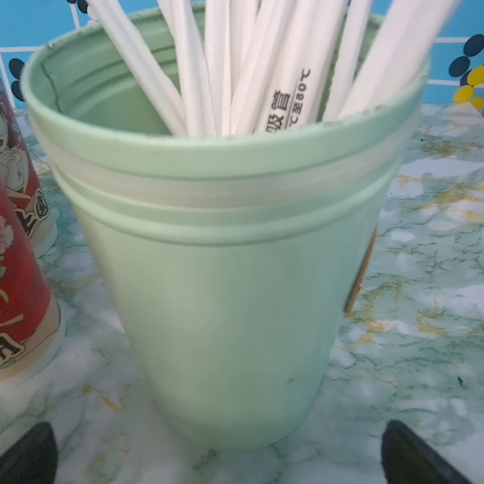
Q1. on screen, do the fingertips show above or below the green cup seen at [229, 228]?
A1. below

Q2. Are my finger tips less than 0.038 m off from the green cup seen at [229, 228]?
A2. no

